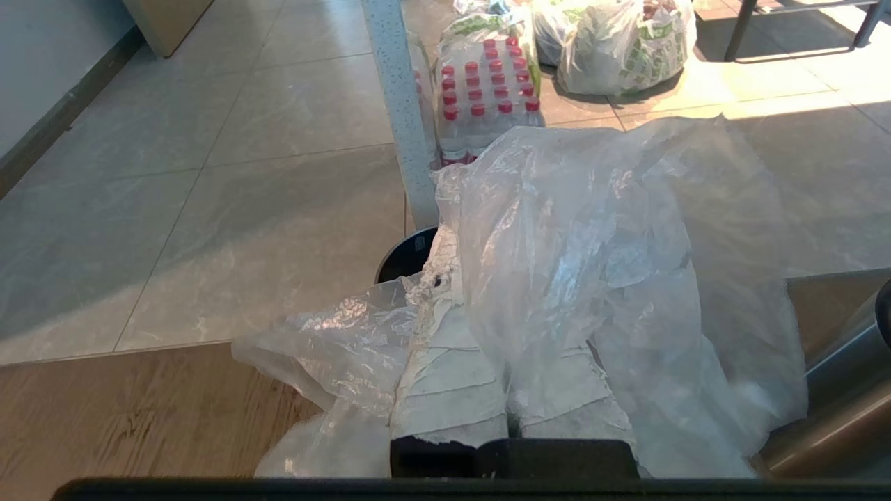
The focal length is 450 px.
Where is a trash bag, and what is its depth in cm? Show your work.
Pixel: (626, 39)
Opposite edges: (545, 47), (692, 47)
Size in pixels = 692 - 545 = 147 px
True size: about 42.8 cm
Depth = focal length * true size / size in pixels = 450 * 42.8 / 147 = 131.0 cm
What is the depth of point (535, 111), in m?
1.01
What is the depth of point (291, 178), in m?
1.25
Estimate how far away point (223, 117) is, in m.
1.51
